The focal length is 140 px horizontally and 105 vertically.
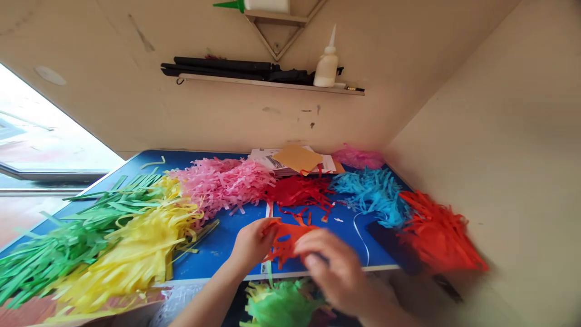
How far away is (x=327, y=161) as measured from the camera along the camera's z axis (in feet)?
2.206

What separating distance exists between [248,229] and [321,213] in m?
0.277

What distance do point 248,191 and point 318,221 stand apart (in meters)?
0.264

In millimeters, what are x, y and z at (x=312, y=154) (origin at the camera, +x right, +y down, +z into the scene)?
(82, -54, 656)

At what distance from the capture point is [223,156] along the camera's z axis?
2.591ft

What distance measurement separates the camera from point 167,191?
478mm

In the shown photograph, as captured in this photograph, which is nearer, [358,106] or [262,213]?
[262,213]

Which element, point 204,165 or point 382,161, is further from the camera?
point 382,161

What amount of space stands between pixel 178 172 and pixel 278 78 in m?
0.526

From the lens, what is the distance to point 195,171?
1.613ft

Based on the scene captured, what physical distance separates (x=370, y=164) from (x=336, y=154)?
7.29 inches

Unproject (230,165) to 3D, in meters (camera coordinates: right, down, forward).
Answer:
(-0.255, 0.014, 0.579)

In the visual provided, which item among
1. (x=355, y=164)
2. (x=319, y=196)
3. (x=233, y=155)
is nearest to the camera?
(x=319, y=196)

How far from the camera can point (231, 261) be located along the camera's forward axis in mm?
257

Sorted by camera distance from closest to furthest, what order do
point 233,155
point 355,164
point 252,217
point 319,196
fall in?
point 252,217 → point 319,196 → point 355,164 → point 233,155

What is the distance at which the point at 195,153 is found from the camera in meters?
0.755

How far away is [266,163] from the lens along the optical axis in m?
0.572

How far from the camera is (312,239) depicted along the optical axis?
210 mm

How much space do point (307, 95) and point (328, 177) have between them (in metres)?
0.421

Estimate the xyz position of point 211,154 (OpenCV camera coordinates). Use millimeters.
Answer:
(-447, -62, 774)

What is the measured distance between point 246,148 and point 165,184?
0.368 m

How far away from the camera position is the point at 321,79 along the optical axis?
411 mm
